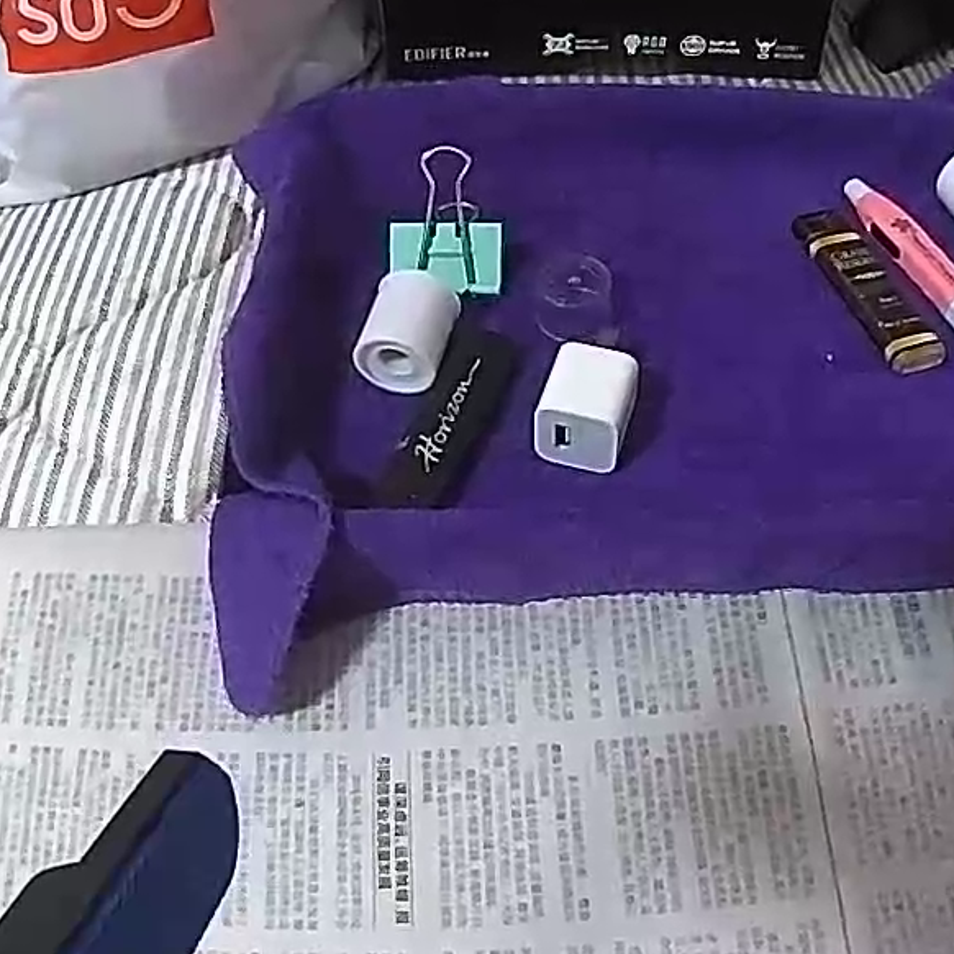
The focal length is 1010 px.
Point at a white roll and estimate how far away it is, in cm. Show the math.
Position in the image: (404, 330)
Opposite edges: (384, 389), (429, 272)
Apparent span = sqrt((429 - 384)^2 + (389 - 272)^2) = 125 px
Real span: about 4.2 cm
Distance from the camera = focal length * real span / apparent span = 1010 * 4.2 / 125 = 33.9 cm
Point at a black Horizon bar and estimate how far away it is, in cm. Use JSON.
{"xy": [448, 423], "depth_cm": 31.5}
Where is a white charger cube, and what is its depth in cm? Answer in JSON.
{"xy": [586, 405], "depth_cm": 30.3}
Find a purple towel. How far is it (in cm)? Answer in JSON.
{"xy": [731, 446], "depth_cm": 33.0}
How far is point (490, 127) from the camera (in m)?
0.387
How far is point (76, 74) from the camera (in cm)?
33.1
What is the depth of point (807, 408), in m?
0.340
